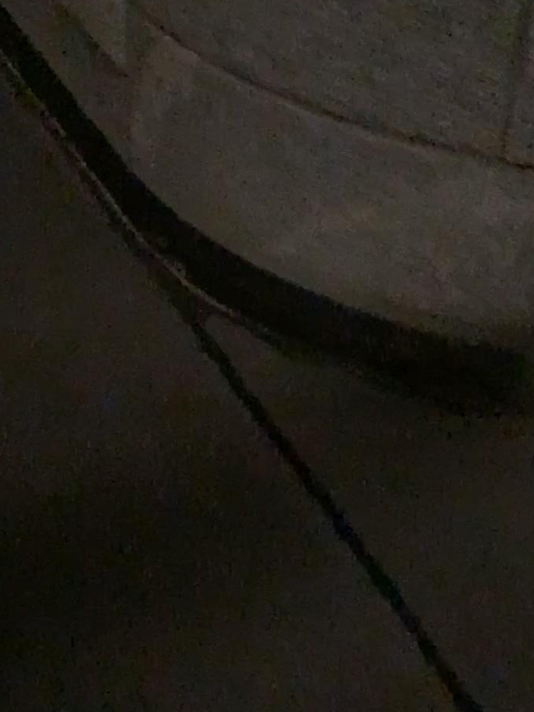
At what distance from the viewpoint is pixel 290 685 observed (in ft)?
5.11

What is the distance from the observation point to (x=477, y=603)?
64.7 inches

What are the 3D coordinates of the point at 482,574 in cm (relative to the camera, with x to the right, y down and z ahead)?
(29, 29, 168)

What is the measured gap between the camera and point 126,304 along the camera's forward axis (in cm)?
206

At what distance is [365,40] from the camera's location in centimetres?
159

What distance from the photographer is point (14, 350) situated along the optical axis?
1.96 m

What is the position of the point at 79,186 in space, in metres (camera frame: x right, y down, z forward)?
(-0.34, -0.31, 2.28)

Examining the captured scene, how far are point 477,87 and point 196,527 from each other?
27.5 inches

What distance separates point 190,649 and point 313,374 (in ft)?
1.66

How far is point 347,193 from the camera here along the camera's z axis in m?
1.76

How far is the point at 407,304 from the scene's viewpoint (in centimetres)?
184

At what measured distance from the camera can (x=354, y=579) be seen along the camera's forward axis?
5.47 feet

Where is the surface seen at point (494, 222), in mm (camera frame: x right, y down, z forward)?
(316, -184, 1698)

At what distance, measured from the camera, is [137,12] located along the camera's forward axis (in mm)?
1892
